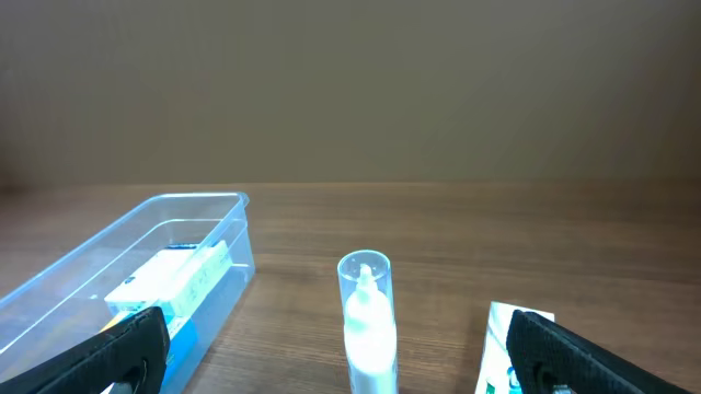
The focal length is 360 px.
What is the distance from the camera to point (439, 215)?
0.500 metres

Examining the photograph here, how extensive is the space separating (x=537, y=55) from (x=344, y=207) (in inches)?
13.53

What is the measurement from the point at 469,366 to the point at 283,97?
47.6 cm

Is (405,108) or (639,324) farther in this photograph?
(405,108)

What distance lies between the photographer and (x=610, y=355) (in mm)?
68

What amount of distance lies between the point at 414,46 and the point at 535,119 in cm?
20.7

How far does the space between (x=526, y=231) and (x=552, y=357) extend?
0.406m

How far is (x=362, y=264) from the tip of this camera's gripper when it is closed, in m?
0.103

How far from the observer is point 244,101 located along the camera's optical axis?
610 mm

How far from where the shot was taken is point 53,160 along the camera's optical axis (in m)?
0.786

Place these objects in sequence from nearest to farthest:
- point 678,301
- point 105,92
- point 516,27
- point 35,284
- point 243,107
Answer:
1. point 35,284
2. point 678,301
3. point 516,27
4. point 243,107
5. point 105,92

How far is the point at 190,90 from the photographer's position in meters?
0.624

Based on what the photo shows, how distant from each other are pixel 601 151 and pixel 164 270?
604 mm

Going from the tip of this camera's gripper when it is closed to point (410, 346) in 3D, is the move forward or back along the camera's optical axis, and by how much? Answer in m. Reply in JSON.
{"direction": "forward", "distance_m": 0.211}

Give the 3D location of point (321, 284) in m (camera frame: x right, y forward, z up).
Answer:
(-0.028, 0.393, -0.098)

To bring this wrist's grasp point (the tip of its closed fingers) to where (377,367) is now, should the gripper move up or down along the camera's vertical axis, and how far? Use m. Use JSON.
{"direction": "down", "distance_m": 0.060}

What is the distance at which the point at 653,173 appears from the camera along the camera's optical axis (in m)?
0.522

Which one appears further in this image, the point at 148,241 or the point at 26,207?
the point at 26,207

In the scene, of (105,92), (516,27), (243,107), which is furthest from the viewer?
(105,92)

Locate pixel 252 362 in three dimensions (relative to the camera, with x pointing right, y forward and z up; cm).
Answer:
(-8.2, 30.7, -14.5)

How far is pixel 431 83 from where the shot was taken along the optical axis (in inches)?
20.78

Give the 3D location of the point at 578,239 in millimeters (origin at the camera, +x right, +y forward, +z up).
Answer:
(273, 416, -51)

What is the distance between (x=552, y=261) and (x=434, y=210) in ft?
0.555

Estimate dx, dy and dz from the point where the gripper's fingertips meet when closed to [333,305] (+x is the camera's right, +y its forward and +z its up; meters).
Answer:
(-0.014, 0.266, -0.077)

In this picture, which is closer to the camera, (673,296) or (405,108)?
(673,296)

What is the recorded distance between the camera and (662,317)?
0.996 ft

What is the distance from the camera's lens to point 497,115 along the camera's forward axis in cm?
52.9
